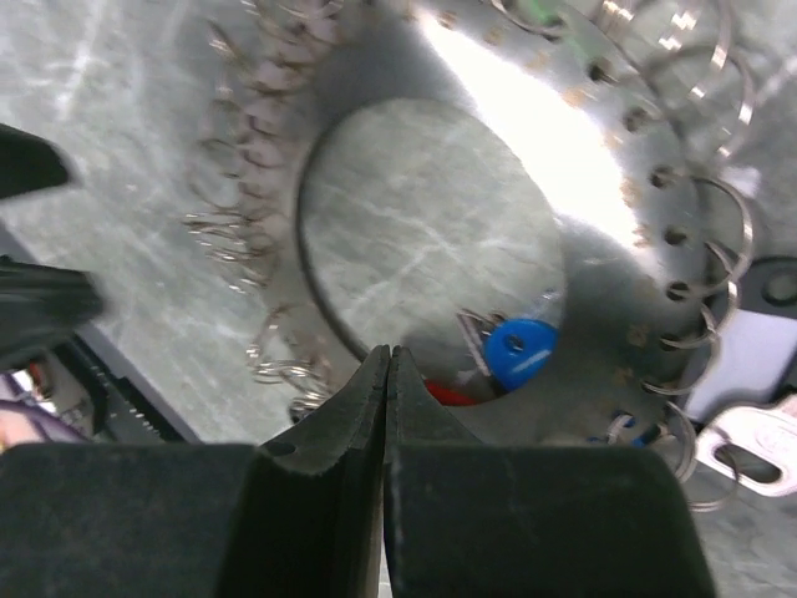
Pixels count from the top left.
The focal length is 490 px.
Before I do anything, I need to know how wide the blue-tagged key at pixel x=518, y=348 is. Best guess: 15 mm.
